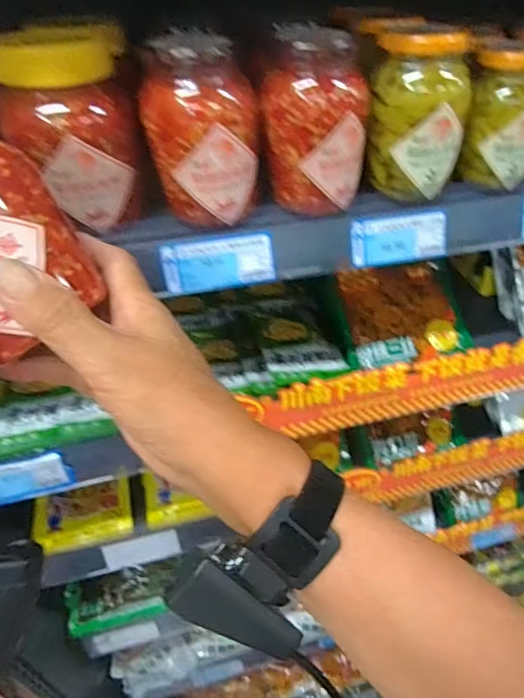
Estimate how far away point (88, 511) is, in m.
0.595
